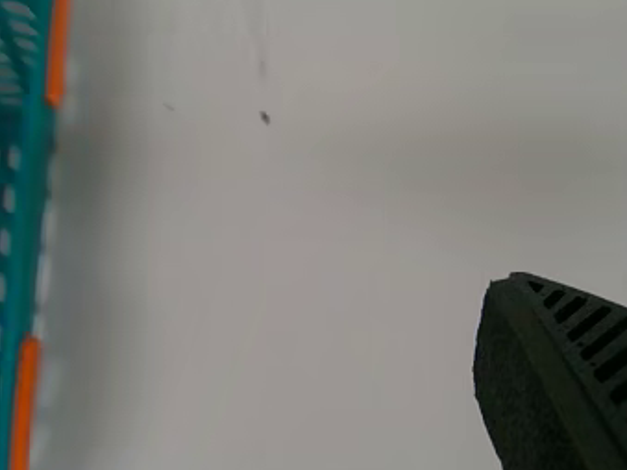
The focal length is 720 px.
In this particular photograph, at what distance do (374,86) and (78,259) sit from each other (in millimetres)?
212

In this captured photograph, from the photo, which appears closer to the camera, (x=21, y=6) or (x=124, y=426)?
(x=124, y=426)

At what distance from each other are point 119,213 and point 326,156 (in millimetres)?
129

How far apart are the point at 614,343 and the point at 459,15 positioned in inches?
16.90

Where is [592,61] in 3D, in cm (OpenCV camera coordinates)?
(18.4, -11.4, 48.7)

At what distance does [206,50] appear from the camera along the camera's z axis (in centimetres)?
45.9

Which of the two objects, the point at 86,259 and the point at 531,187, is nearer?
the point at 86,259

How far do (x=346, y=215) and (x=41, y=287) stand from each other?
0.18 metres

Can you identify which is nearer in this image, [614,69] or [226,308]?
[226,308]

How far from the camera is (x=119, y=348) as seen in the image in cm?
39.2

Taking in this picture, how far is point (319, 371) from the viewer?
0.40 meters

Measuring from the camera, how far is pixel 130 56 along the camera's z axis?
452 millimetres

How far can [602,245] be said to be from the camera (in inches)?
17.46

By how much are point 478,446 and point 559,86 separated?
9.34 inches

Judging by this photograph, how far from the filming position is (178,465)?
1.232 ft

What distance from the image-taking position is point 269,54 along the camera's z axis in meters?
0.46

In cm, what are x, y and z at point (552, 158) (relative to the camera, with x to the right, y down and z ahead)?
(14.8, -4.8, 46.0)

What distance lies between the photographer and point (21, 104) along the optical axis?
1.770 ft

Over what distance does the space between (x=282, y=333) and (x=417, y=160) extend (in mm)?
137

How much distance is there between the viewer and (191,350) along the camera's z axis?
39.6 centimetres

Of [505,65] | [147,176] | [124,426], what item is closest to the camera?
[124,426]

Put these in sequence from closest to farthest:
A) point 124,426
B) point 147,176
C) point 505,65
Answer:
point 124,426 → point 147,176 → point 505,65

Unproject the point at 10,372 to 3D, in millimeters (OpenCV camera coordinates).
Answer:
(-141, 64, 326)
